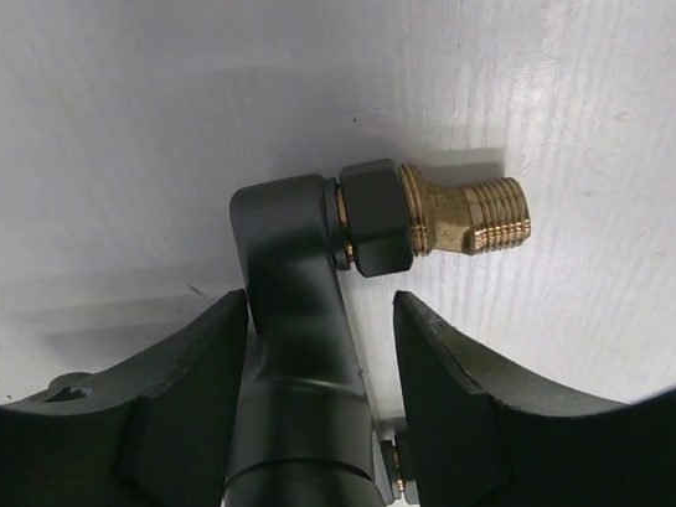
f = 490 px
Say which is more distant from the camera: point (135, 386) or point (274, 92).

Point (274, 92).

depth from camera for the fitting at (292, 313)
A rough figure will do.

139 mm.

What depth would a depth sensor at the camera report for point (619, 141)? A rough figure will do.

131 mm.

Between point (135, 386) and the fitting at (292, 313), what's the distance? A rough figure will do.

65 mm.

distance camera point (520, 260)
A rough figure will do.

160 mm.

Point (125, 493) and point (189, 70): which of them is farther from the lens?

Point (189, 70).

